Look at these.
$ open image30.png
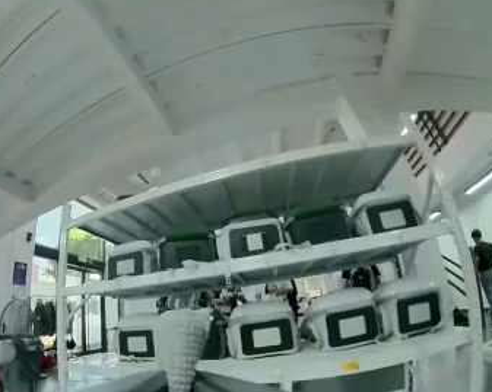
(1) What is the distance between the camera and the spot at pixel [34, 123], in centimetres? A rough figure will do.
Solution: 140
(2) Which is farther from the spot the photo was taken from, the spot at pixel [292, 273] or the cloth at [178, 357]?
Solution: spot at pixel [292, 273]
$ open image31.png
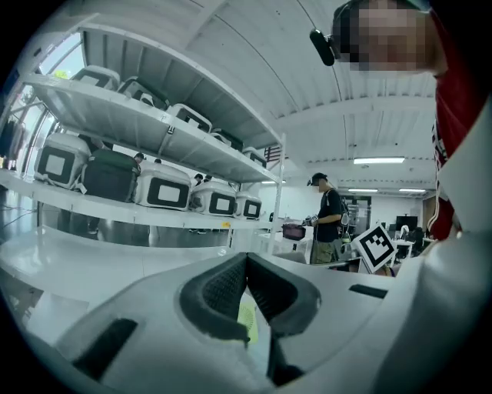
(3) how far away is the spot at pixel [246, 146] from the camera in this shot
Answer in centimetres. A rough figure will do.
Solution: 137
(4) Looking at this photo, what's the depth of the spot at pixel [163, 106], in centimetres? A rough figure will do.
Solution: 48
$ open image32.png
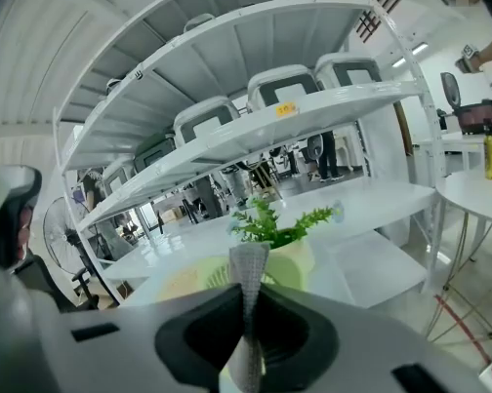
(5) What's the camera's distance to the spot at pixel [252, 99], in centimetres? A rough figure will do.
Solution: 56
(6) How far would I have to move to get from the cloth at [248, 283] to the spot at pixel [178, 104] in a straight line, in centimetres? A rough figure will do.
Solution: 105
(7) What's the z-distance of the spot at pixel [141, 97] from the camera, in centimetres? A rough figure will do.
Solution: 58
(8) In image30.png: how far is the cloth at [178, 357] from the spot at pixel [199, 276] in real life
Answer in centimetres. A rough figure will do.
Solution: 80
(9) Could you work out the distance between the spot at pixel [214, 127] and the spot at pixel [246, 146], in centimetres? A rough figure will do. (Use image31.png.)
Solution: 46
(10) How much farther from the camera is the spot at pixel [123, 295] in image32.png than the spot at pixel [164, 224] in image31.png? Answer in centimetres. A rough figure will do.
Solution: 105
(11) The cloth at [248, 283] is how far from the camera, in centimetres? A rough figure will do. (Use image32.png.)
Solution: 9
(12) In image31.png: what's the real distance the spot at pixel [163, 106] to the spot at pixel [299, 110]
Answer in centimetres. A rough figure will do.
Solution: 212
